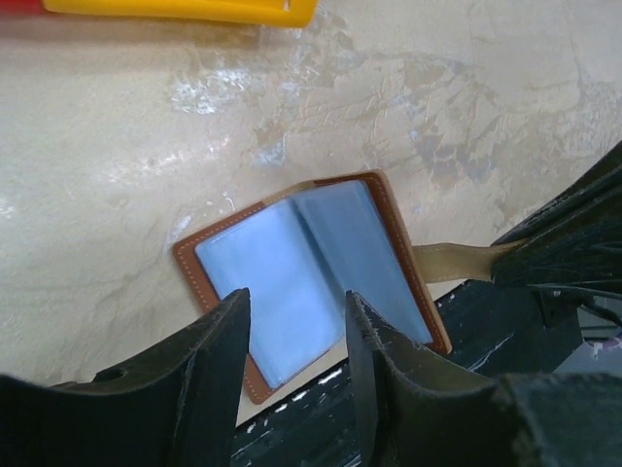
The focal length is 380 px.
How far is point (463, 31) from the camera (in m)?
0.289
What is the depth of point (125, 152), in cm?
18.7
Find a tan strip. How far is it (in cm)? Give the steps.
Pixel: (443, 262)
Edges: (469, 246), (470, 278)
Size in pixels = √((470 - 469)² + (278 - 246)²) = 32 px
Actual size ≈ 1.4 cm
Distance from the camera = focal length · actual size / size in pixels = 380 · 1.4 / 32 = 16.6 cm
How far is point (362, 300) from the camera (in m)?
0.133
